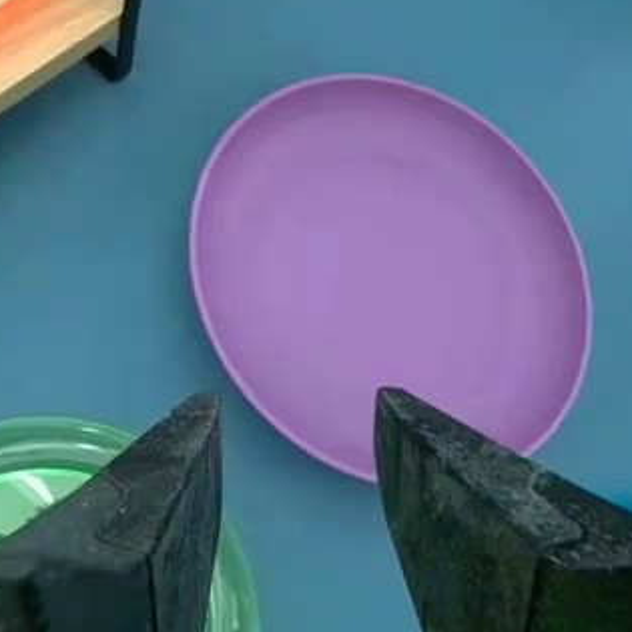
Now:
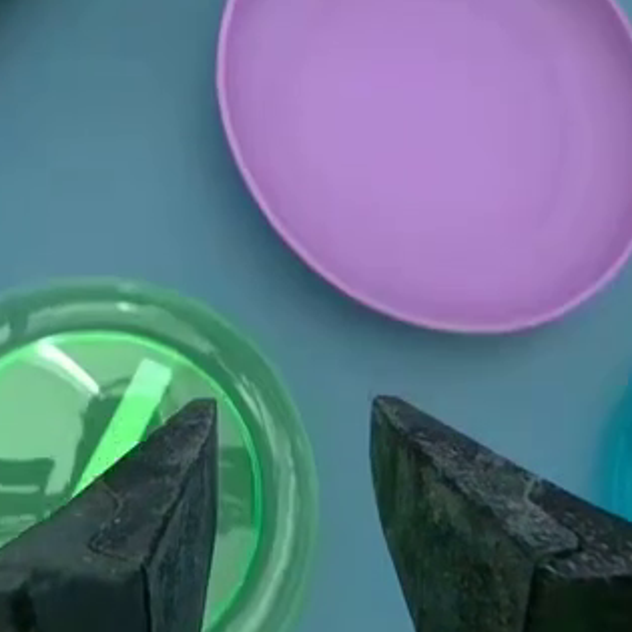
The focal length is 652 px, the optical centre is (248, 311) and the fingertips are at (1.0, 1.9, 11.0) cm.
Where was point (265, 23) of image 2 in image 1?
[239, 190]
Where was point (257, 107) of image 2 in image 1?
[226, 265]
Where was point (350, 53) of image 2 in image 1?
[314, 219]
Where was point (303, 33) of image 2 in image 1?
[273, 199]
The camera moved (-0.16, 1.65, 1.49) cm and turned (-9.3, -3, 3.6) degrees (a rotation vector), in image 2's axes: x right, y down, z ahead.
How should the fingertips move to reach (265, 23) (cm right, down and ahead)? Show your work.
Same point in image 1: (239, 190)
Lens distortion: small
Without the rotation = (239, 190) rotated by (9.3, 3, -3.6) degrees = (262, 76)
Shift in y = 76 - 23 = 53 px
Pixels from centre = 76 - 311 = -235 px
Depth = (focal length · move down - pixels from centre · move ahead) / shift = (652 · 1.65 - (-235) · 1.49) / 53 = (1075.8 - (-350.15)) / 53 = 1425.95 / 53 = 26.9 cm
Right of the camera = (x - centre x) · depth / focal length = (265 - 248) · 26.9 / 652 = 0.7 cm
Down from the camera = (y - centre y) · depth / focal length = (23 - 311) · 26.9 / 652 = -11.9 cm
From the fingertips = (right, down, depth) - fingertips = (0.7, -11.9, 26.9) - (1.0, 1.9, 11.0) = (-0.3, -13.8, 15.9) cm
Between the fingers? no
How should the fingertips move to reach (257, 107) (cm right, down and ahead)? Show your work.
Same point in image 1: (226, 265)
Lens distortion: small
Without the rotation = (226, 265) rotated by (9.3, 3, -3.6) degrees = (254, 157)
Shift in y = 157 - 107 = 50 px
Pixels from centre = 157 - 311 = -154 px
Depth = (focal length · move down - pixels from centre · move ahead) / shift = (652 · 1.65 - (-154) · 1.49) / 50 = (1075.8 - (-229.46)) / 50 = 1305.26 / 50 = 26.1 cm
Right of the camera = (x - centre x) · depth / focal length = (257 - 248) · 26.1 / 652 = 0.4 cm
Down from the camera = (y - centre y) · depth / focal length = (107 - 311) · 26.1 / 652 = -8.2 cm
From the fingertips = (right, down, depth) - fingertips = (0.4, -8.2, 26.1) - (1.0, 1.9, 11.0) = (-0.6, -10.1, 15.1) cm
Between the fingers? no
